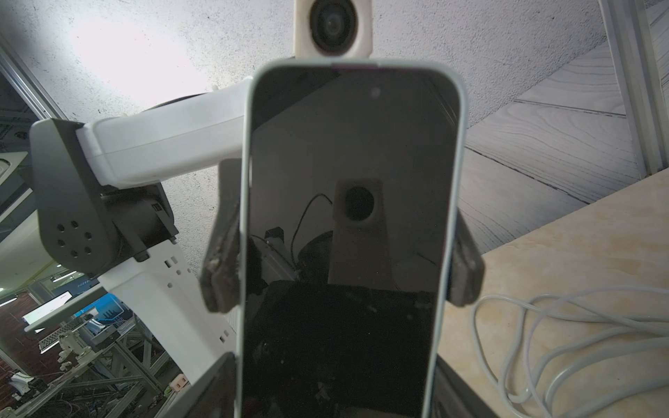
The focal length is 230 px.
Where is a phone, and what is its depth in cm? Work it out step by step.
Position in the image: (354, 135)
Edges: (240, 235), (452, 244)
Size in the image = √((452 − 240)² + (244 − 235)²) = 212 px
Real size ≈ 6.5 cm
Depth = focal length × real size / size in the image = 230 × 6.5 / 212 = 7.1 cm
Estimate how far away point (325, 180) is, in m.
0.07
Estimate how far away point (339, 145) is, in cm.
7.0
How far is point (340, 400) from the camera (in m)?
0.08
